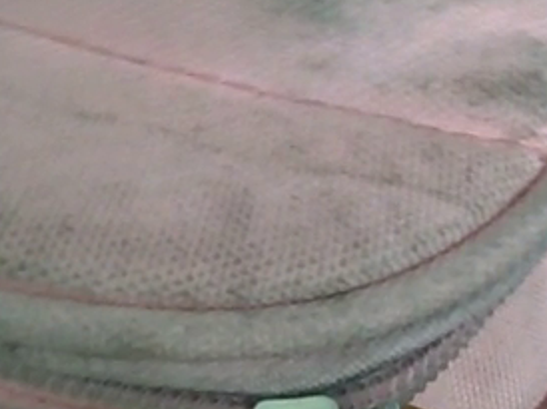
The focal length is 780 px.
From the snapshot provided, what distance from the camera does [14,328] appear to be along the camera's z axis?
8.2 centimetres

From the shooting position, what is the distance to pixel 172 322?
0.079 m

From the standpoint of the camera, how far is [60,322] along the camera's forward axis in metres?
0.081

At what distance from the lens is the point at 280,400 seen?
0.079 m

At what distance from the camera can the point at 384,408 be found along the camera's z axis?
83 mm

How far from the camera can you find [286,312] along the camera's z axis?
7.8 centimetres

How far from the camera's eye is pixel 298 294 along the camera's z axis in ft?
0.258
